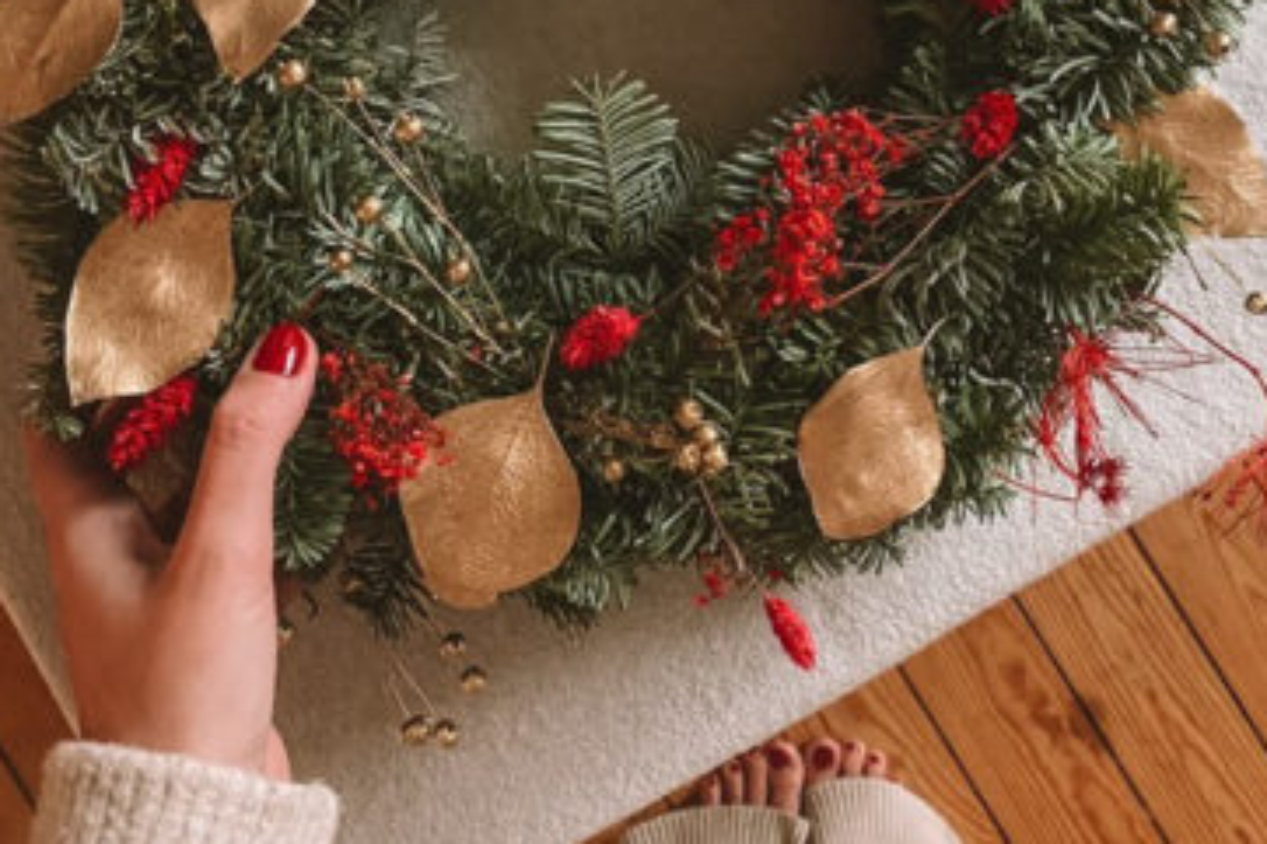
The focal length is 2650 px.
The real width of the gold painted leaf at pixel (491, 502) is roughly 4.7 centimetres.
The distance from the gold painted leaf at pixel (491, 502) to the christmas wreath at pixel (624, 236) is 8.3 centimetres.
